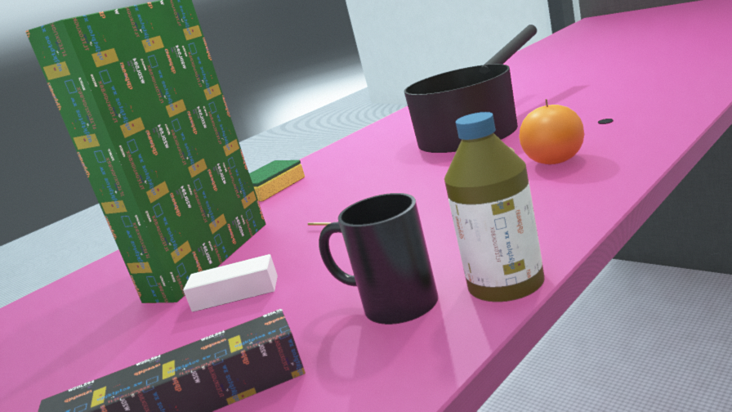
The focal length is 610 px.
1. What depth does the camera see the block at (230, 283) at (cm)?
roughly 64 cm
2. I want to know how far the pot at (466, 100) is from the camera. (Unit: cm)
roughly 91 cm
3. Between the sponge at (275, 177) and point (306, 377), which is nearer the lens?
point (306, 377)
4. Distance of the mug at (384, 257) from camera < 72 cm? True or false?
true
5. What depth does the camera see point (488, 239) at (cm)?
roughly 50 cm
